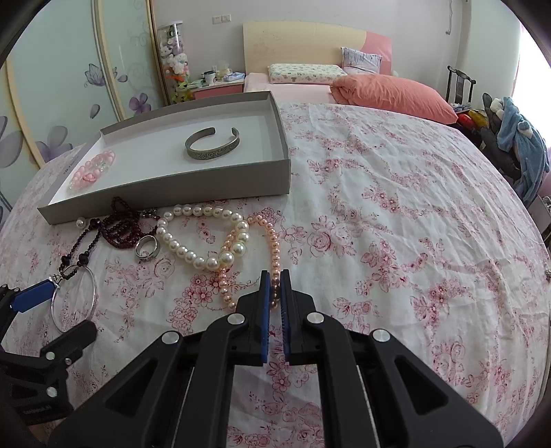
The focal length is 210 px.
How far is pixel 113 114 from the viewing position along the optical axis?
102.6cm

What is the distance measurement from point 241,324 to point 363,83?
117.5 centimetres

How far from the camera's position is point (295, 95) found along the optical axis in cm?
120.1

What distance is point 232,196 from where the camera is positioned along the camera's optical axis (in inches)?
6.67

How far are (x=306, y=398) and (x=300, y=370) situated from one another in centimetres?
1.7

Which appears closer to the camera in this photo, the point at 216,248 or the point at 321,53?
the point at 216,248

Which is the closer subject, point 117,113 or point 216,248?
point 216,248

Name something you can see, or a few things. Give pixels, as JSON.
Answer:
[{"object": "pink pearl strand", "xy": [272, 241]}]

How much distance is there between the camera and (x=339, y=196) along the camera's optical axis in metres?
0.175

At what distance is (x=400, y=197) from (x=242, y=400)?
0.657ft

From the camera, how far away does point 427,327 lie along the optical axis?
0.099 m

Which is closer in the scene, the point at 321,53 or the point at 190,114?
the point at 190,114

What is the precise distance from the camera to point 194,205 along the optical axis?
0.555 ft

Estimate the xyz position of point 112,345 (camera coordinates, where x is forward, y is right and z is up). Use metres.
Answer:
(0.094, -0.110, -0.082)

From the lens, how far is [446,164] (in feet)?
0.710

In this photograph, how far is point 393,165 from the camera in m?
0.206

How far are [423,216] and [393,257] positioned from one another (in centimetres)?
6.3

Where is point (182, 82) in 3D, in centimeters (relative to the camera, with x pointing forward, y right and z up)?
(154.8, -87.5, 133.7)
